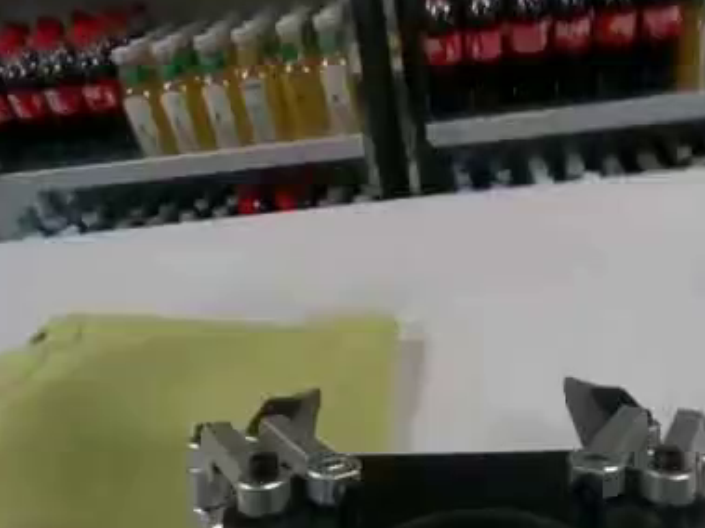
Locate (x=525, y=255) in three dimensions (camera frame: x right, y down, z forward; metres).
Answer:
(0.130, -0.006, 0.449)

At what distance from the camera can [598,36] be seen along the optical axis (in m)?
0.956

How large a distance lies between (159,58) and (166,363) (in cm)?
87.0

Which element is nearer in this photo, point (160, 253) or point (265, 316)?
point (265, 316)

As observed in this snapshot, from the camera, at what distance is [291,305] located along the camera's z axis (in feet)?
1.472

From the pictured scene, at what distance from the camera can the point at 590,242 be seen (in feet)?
1.472

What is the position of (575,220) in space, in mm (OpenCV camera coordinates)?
(184, -36, 489)

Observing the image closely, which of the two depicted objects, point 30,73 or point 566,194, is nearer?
point 566,194

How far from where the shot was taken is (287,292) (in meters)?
0.468

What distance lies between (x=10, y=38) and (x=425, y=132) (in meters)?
0.768

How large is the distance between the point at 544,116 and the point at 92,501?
902 millimetres

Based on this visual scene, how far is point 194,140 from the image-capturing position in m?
1.158

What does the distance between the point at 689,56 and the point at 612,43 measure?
0.423 feet

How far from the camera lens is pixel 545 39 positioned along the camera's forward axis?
97.9 cm

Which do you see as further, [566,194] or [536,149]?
[536,149]

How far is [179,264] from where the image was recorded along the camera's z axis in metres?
0.551

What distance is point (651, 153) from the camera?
3.777 ft
